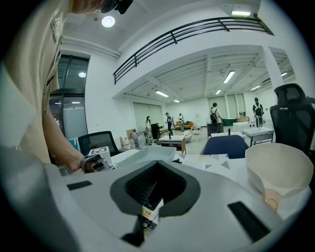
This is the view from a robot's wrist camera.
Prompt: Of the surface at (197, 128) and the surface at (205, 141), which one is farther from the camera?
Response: the surface at (197, 128)

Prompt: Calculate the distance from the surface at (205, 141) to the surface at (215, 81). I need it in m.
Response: 2.96 meters

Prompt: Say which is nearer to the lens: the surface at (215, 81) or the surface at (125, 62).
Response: the surface at (125, 62)

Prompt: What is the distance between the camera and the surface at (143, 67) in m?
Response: 1.83 meters

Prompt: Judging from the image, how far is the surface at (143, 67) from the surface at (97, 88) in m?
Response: 2.19 meters

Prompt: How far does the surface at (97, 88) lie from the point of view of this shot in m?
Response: 2.41 meters

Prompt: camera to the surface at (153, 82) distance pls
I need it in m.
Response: 2.48 meters

